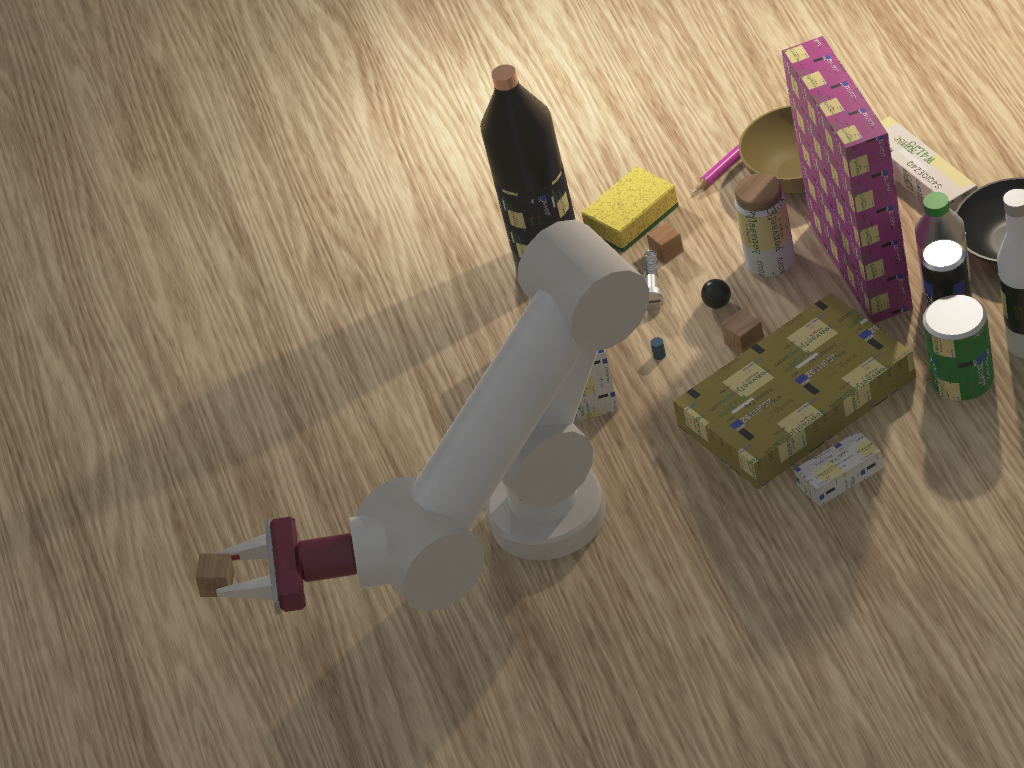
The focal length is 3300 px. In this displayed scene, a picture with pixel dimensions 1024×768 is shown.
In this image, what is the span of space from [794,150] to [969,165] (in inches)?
8.96

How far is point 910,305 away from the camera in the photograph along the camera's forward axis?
3.986m

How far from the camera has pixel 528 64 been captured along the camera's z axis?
4.462 meters

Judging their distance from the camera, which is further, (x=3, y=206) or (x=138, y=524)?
(x=3, y=206)

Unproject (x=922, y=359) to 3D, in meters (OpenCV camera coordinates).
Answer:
(0.489, -0.029, 3.929)

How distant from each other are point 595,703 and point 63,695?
24.82 inches

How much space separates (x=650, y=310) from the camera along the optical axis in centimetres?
407.7

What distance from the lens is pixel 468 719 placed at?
144.38 inches

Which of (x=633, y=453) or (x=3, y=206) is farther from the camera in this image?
(x=3, y=206)

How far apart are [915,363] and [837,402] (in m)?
0.139

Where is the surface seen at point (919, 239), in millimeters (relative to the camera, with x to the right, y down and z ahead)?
(486, -172, 3932)

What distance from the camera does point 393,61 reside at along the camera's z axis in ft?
14.836

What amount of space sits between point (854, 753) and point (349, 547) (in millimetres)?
590

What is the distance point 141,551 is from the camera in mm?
3948

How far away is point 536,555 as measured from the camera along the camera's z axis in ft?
12.486

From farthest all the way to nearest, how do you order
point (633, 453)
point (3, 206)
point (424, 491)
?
point (3, 206) → point (633, 453) → point (424, 491)

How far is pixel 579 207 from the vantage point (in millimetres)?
4237
